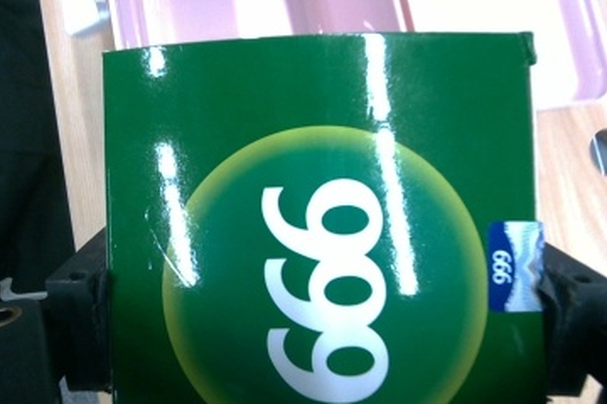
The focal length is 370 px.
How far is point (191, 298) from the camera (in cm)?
6.8
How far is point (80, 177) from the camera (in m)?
0.29
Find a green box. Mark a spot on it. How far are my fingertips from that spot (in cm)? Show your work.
Where the fingertips would meet: pixel (301, 223), depth ≈ 11.2 cm
Green box: pixel (321, 157), depth ≈ 6.7 cm
Forward = object depth - fingertip depth = 6.7 - 11.2 = -4.5 cm
Right of the fingertips ≈ 0.0 cm
Down from the fingertips ≈ -1.5 cm
Total distance = sqrt(forward^2 + right^2 + down^2) = sqrt((-4.5)^2 + 0.0^2 + (-1.5)^2) = 4.7 cm
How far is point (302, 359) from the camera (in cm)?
6.7
